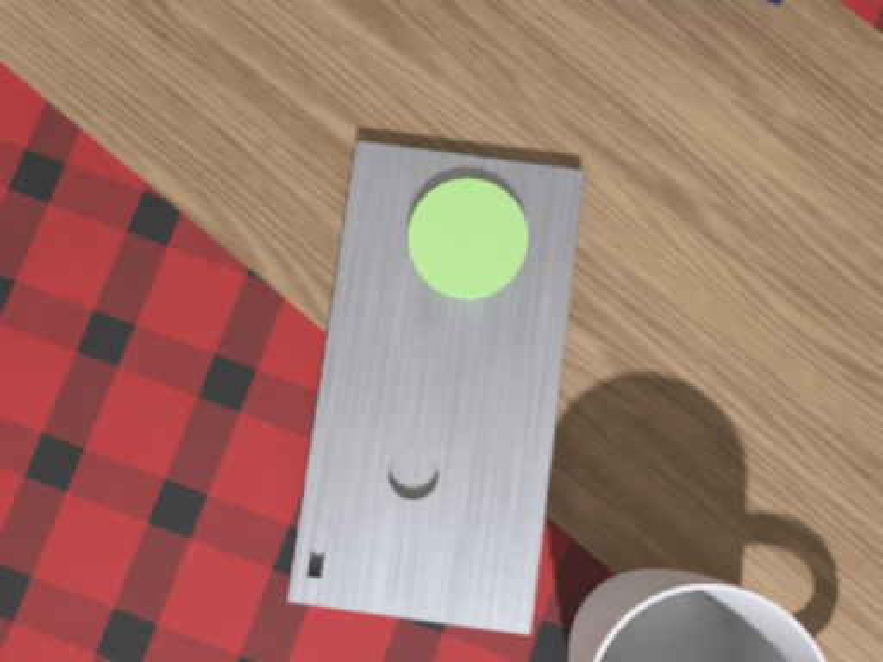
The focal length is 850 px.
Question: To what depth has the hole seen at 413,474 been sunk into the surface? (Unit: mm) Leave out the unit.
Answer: 5

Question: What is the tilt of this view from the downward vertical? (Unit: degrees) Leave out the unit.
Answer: 7

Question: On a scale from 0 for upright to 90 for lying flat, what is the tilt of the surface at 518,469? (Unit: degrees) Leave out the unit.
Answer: 90

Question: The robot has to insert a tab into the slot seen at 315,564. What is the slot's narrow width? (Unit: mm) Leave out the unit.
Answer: 5

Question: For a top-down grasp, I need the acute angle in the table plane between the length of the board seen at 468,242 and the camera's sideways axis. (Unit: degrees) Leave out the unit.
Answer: 82

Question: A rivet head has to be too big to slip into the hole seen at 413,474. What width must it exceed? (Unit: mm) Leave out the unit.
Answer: 20

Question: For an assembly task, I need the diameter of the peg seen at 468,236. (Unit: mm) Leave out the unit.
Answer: 48

